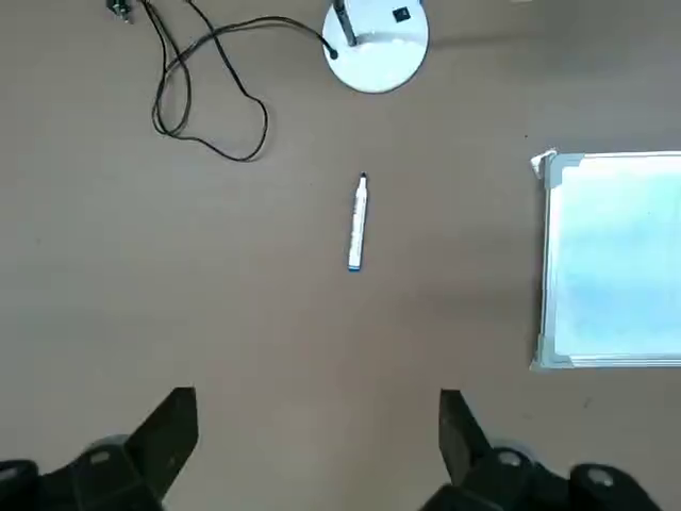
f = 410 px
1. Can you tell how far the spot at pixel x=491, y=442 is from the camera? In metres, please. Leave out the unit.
0.610
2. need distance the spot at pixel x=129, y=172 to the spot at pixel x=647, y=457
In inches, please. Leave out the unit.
33.8
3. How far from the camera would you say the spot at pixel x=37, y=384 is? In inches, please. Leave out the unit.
25.3
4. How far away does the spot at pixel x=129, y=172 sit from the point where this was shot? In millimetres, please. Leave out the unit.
590
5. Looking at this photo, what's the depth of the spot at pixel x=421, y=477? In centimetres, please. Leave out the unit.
62.3
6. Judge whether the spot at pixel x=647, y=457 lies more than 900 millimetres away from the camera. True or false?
False.
